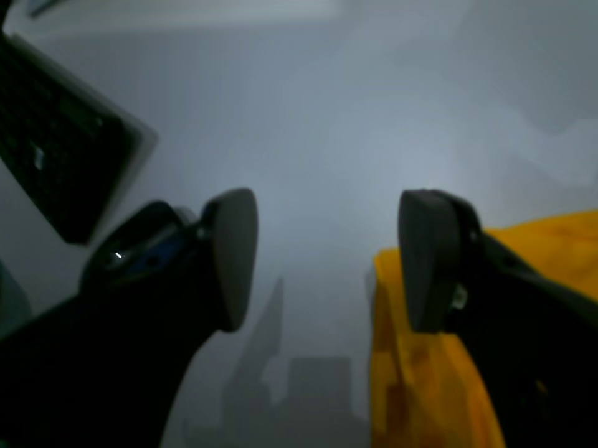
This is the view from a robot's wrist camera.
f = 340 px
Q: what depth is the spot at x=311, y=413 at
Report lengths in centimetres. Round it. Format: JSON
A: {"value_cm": 20}
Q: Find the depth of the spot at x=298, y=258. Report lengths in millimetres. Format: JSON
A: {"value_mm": 226}
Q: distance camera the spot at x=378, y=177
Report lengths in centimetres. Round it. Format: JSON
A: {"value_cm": 20}
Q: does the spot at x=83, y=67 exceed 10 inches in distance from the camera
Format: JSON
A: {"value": true}
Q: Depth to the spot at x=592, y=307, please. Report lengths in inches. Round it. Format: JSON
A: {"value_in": 2}
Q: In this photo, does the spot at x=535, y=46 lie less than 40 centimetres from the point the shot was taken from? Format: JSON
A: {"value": true}
